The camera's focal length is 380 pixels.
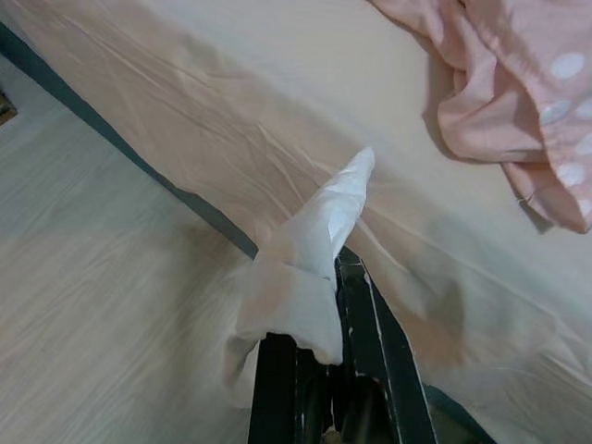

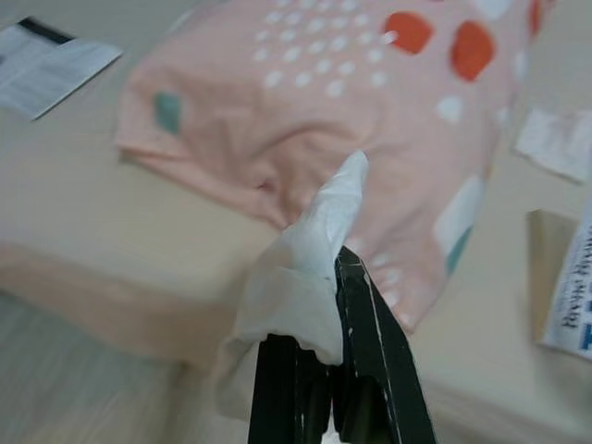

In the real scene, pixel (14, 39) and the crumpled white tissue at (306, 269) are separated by seventy-seven centimetres, point to point.
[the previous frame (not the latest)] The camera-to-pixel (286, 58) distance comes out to thirty centimetres.
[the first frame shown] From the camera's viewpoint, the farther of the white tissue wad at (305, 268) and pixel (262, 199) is pixel (262, 199).
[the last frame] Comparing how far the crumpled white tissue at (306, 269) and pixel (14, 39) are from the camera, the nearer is the crumpled white tissue at (306, 269).
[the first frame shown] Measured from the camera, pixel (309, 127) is thirty centimetres away.
